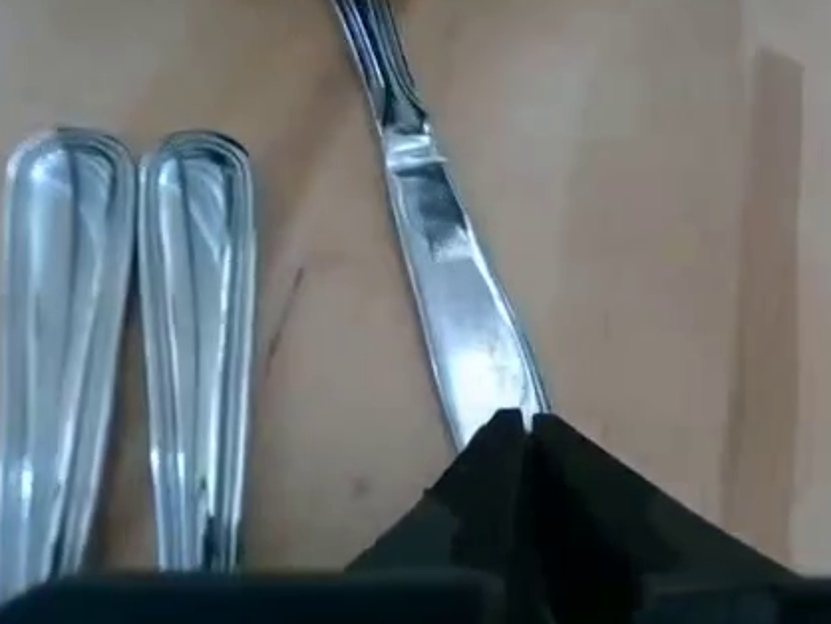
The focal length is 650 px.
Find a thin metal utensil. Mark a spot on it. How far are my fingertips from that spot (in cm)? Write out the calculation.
Where the fingertips would meet: at (530, 439), depth ≈ 10.9 cm
Thin metal utensil: at (195, 173), depth ≈ 11.6 cm
Forward = object depth - fingertip depth = 11.6 - 10.9 = 0.7 cm
Right of the fingertips ≈ -5.9 cm
Down from the fingertips ≈ -4.6 cm
Distance = √(forward² + right² + down²) = √(0.7² + (-5.9)² + (-4.6)²) = 7.5 cm
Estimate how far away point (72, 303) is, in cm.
10.3
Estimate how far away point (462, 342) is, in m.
0.115
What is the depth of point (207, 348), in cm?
10.5
